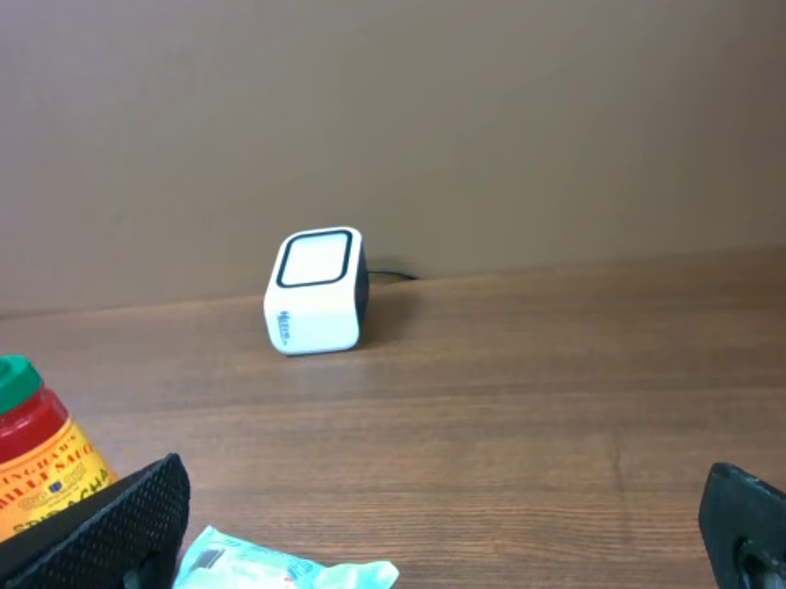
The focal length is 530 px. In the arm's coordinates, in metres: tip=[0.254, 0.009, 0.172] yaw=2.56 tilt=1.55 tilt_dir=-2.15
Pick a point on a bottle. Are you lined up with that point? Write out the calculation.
Bottle: pixel (30, 465)
Spot straight below the gripper: below the picture
Offset right in the picture ~ -0.196 m
Offset up in the picture ~ 0.107 m
Picture right, in the arm's axes = (cos(yaw), sin(yaw)) = (cos(2.56), sin(2.56)) = (-0.836, 0.549)
Picture up, in the arm's axes = (-sin(yaw), cos(yaw)) = (-0.549, -0.836)
Move = offset right * picture right + offset up * picture up = -0.196 * (-0.836, 0.549) + 0.107 * (-0.549, -0.836) = (0.105, -0.197) m
New position = tip + move = (0.254, 0.009) + (0.105, -0.197) = (0.359, -0.188) m
Distance to move = sqrt(0.105**2 + (-0.197)**2) = 0.223 m
Lined up (within 0.02 m)? 0.223 >= 0.02, so no
